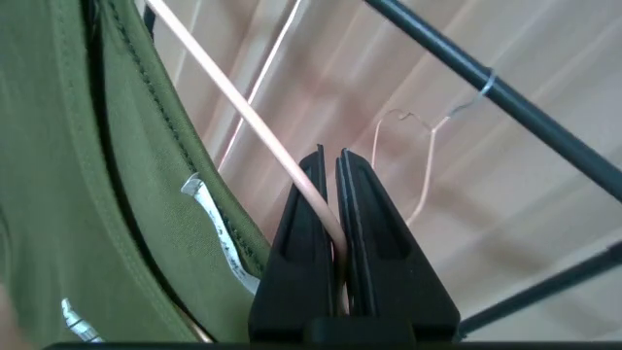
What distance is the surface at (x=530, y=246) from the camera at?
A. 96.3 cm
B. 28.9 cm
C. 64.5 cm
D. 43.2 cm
C
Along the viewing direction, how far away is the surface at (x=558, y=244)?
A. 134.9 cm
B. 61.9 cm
B
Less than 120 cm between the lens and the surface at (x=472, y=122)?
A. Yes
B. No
A
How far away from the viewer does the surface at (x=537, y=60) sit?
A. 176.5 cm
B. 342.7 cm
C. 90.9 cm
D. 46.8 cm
D
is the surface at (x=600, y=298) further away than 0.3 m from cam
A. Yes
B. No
A
